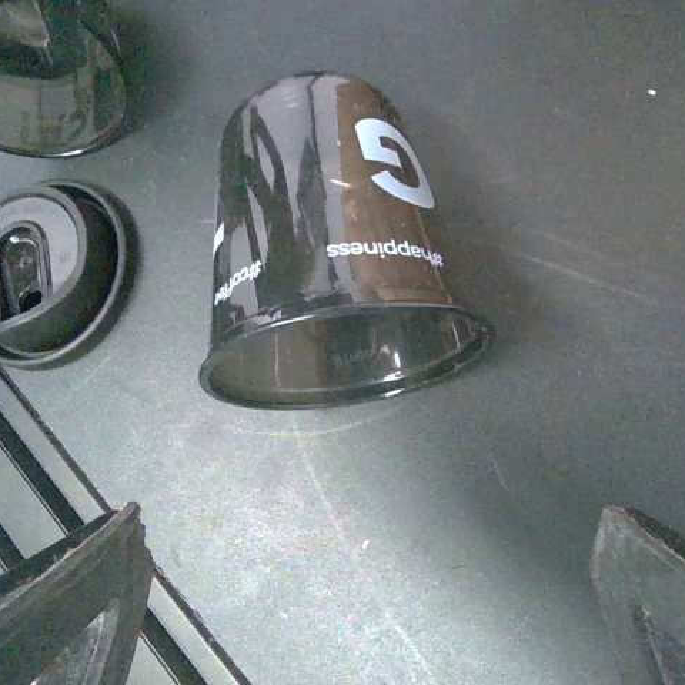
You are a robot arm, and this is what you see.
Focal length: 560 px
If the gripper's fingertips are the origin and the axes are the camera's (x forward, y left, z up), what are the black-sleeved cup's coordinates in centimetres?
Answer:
[3.7, 0.8, 4.1]
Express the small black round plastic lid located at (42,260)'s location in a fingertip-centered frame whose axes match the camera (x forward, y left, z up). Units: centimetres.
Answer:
[14.1, 13.6, 6.9]
